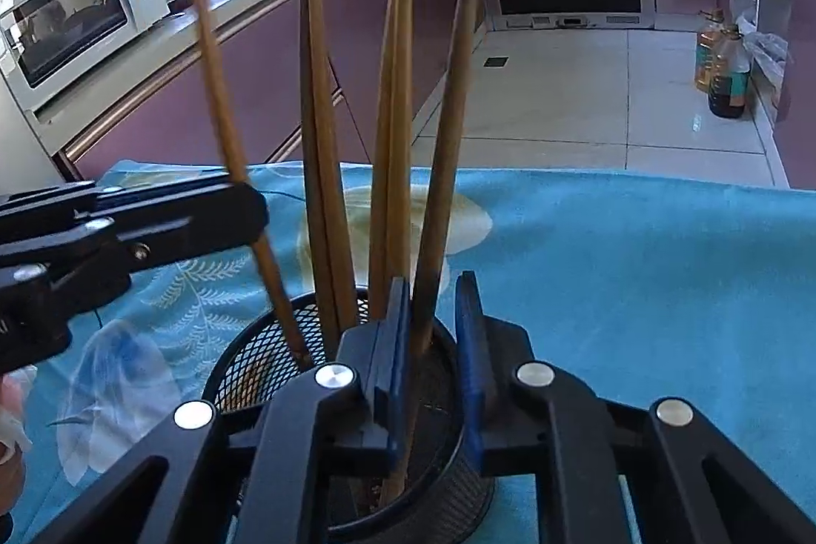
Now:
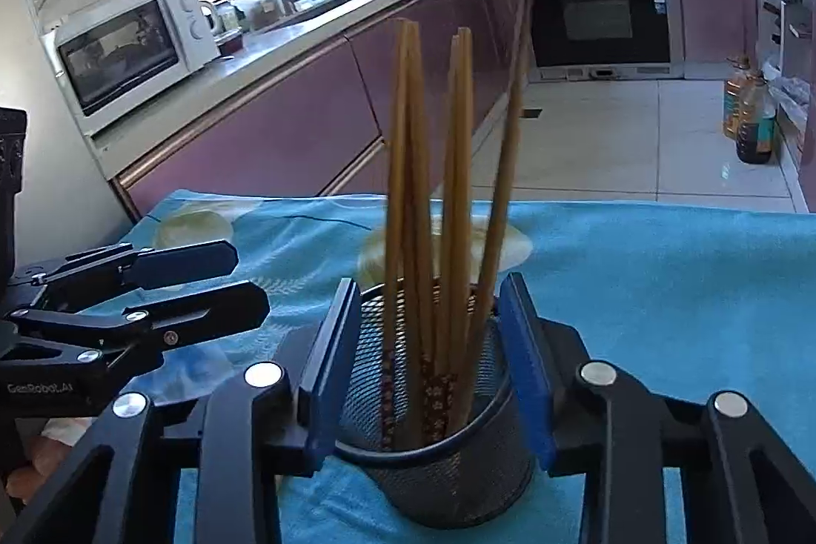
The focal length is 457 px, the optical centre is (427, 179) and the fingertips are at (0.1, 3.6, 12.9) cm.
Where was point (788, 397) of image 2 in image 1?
[781, 410]
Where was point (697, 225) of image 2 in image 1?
[681, 201]
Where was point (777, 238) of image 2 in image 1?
[768, 219]
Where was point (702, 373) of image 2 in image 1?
[688, 377]
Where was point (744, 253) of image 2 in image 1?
[733, 235]
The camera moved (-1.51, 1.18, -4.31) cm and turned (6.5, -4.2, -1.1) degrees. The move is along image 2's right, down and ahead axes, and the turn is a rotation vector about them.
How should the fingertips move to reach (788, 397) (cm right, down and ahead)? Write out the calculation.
Same point in image 1: (781, 410)
Lens distortion: too large to triangulate
Depth ≈ 16.1 cm
Right of the camera ≈ 19.0 cm
Down from the camera ≈ 11.4 cm
Offset = (right, down, depth) - fingertips = (19.0, 11.4, 16.1) - (0.1, 3.6, 12.9) = (18.9, 7.8, 3.2) cm
Between the fingers? no
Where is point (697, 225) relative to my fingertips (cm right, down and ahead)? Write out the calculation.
Same point in image 1: (681, 201)
Lens distortion: too large to triangulate
Depth ≈ 27.5 cm
Right of the camera ≈ 18.7 cm
Down from the camera ≈ 3.2 cm
Offset = (right, down, depth) - fingertips = (18.7, 3.2, 27.5) - (0.1, 3.6, 12.9) = (18.6, -0.4, 14.6) cm
Between the fingers? no
